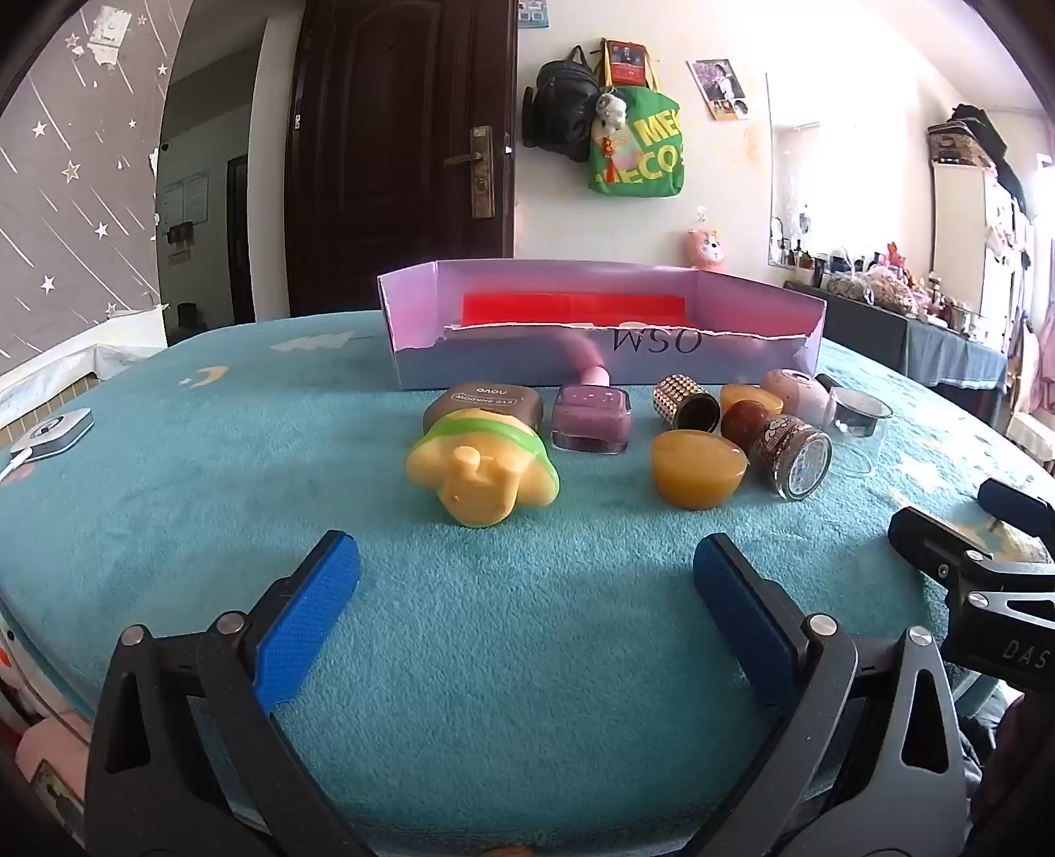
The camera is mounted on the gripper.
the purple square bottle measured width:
1.4 inches.
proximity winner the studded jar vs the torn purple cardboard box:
The studded jar.
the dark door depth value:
36.8 inches.
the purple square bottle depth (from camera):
6.9 inches.
